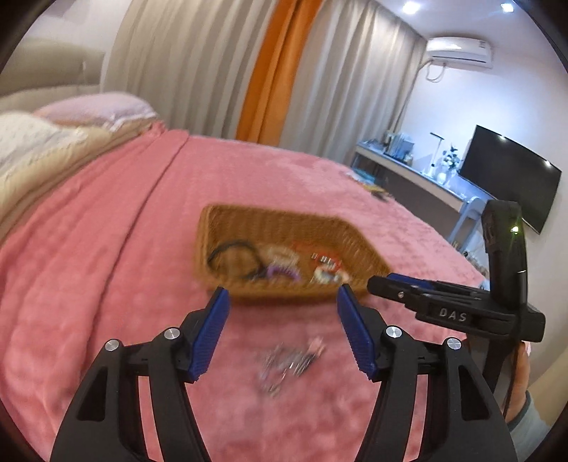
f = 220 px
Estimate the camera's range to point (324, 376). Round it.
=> around 20 cm
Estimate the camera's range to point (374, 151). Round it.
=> around 189 cm
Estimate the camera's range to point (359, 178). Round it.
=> around 124 cm
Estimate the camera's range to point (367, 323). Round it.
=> around 8 cm
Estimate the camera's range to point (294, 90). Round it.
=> around 172 cm
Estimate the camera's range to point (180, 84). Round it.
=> around 136 cm
